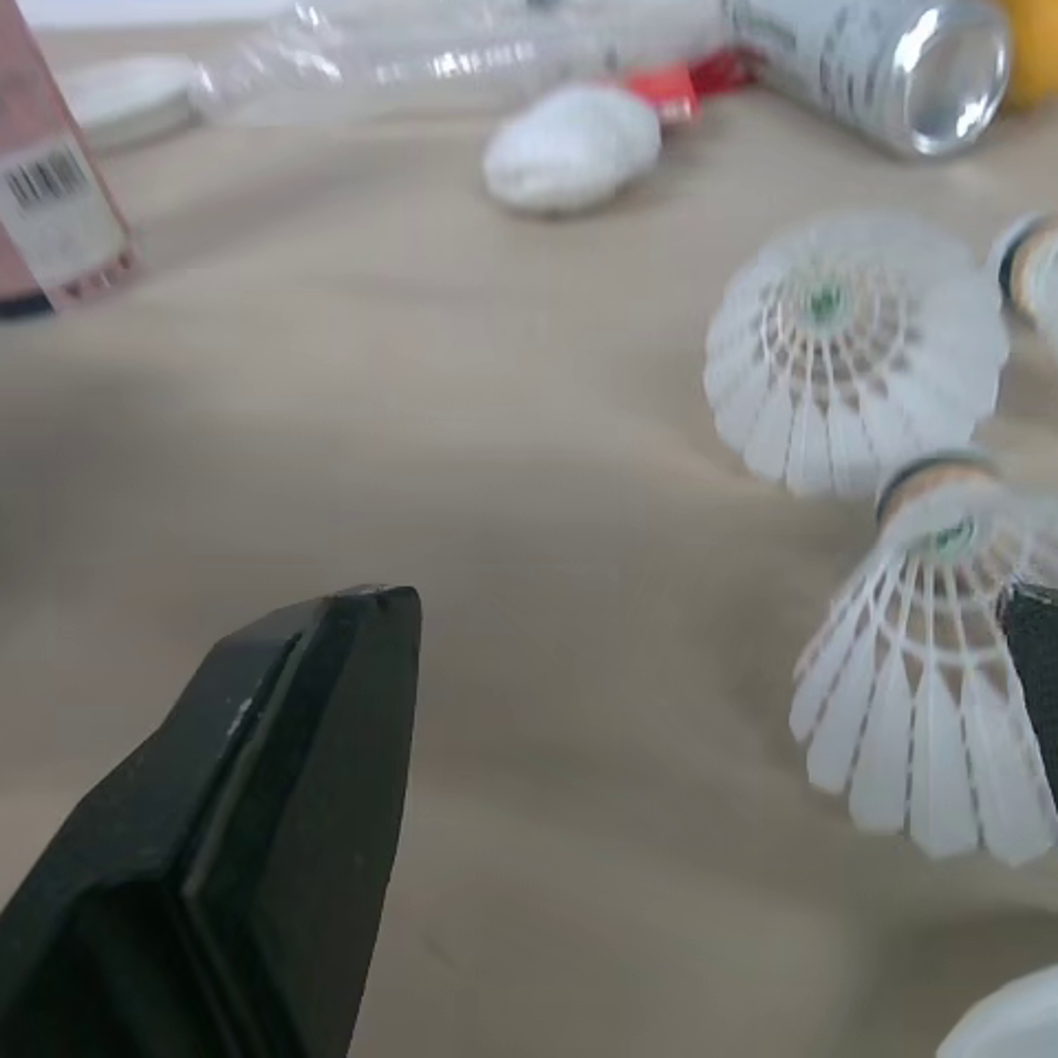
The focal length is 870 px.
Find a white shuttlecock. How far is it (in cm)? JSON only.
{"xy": [856, 340], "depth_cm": 21.3}
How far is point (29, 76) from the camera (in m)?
0.283
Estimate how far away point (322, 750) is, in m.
0.066
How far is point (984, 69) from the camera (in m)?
0.309
